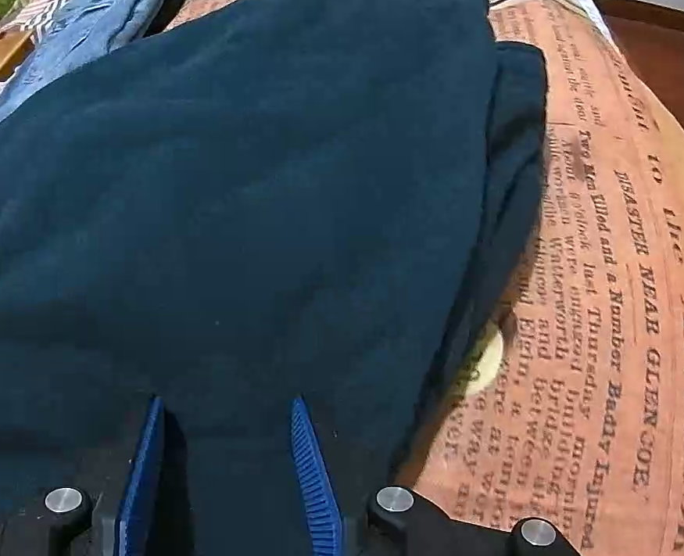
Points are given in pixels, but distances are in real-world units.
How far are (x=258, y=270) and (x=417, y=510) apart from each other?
90mm

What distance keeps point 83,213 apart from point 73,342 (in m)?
0.05

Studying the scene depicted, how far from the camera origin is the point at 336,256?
152mm

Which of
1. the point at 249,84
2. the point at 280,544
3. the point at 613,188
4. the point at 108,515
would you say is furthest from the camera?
the point at 613,188

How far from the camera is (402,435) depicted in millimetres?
127

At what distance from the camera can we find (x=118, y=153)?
0.537 ft

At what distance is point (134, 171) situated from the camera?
0.16 metres

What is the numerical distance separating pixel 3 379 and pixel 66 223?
6.1 centimetres

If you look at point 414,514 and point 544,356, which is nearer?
point 414,514

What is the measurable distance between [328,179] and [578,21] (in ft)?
1.03

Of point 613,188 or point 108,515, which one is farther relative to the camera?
point 613,188

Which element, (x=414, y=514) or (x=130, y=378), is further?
(x=130, y=378)

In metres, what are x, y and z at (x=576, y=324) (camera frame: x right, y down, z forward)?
(0.103, 0.019, 0.191)

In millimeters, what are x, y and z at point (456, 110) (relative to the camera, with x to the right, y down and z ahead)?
(50, -67, 187)

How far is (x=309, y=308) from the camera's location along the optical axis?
0.14 meters

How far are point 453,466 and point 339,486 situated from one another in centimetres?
8.7

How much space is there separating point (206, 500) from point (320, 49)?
0.629 feet

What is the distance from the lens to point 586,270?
0.684 ft

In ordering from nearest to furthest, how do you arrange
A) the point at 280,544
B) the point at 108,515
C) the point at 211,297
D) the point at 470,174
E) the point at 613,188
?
the point at 108,515 < the point at 280,544 < the point at 211,297 < the point at 470,174 < the point at 613,188

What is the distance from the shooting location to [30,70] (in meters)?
0.38

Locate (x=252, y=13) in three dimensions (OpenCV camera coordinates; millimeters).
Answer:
(-39, -138, 222)

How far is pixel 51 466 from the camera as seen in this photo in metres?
0.11

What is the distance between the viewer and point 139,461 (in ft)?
0.27
